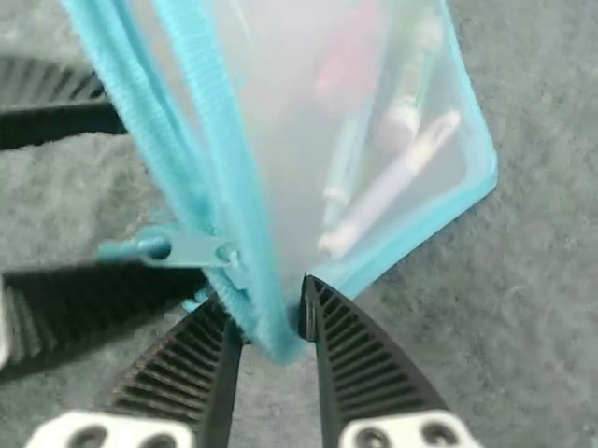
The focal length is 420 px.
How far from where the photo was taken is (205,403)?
84mm

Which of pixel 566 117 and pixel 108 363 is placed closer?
pixel 108 363

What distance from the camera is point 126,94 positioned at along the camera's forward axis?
0.312ft

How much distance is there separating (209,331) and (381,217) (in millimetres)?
128

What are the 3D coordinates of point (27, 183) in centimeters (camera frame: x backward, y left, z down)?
(-22.5, 14.1, -1.9)

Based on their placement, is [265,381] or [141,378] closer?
[141,378]

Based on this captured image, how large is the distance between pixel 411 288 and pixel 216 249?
149 millimetres

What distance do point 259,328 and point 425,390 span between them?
0.05 meters

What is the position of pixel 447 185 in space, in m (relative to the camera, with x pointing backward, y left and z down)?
(-0.229, -0.083, -0.018)

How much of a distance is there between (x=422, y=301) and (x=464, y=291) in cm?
2.4

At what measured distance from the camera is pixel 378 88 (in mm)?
213

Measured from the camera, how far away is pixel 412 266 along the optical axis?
23.3 centimetres

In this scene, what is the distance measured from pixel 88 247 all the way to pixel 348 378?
0.577 ft

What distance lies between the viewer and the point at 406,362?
0.304 feet

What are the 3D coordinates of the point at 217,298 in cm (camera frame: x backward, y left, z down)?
(-11.7, 2.1, 2.2)

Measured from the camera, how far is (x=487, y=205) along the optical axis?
24.4 cm

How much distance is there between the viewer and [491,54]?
264 mm

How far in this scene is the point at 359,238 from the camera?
0.21 meters

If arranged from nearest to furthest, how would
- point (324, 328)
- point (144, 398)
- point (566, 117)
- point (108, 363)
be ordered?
point (144, 398)
point (324, 328)
point (108, 363)
point (566, 117)

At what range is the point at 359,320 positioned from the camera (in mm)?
110

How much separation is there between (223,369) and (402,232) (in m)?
0.14

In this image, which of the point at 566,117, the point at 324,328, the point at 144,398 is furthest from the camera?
the point at 566,117

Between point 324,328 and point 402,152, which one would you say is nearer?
point 324,328
